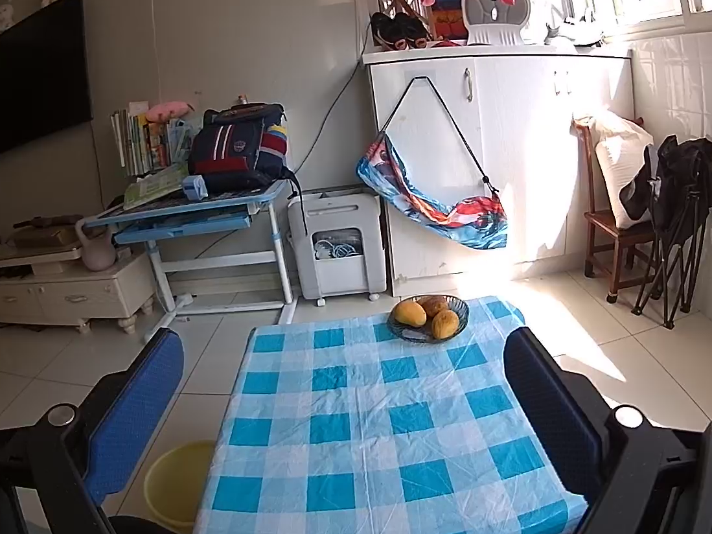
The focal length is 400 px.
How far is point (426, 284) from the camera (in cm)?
164.7
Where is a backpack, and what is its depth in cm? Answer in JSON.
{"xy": [240, 144], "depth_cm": 130.8}
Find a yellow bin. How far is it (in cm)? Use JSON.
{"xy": [175, 481], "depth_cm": 63.0}
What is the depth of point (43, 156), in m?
1.756
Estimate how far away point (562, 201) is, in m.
1.520
